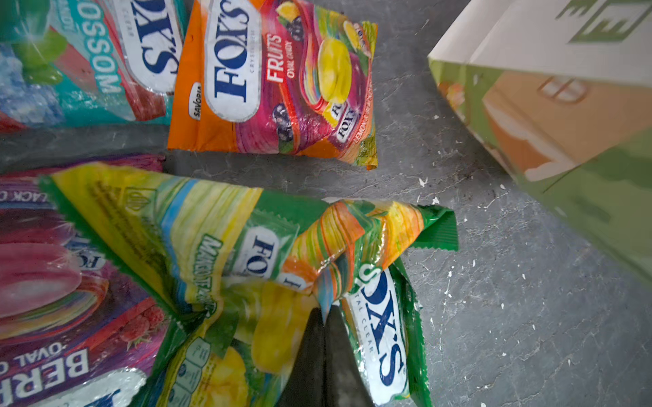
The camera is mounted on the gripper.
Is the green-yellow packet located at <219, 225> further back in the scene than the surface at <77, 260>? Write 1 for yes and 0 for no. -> 0
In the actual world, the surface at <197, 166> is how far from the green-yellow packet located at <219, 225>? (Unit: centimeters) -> about 11.3 centimeters
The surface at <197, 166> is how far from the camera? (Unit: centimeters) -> about 17.1 centimeters
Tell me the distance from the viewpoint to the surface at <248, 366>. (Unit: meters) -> about 0.085 meters
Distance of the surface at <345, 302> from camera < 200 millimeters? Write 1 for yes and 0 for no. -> 1
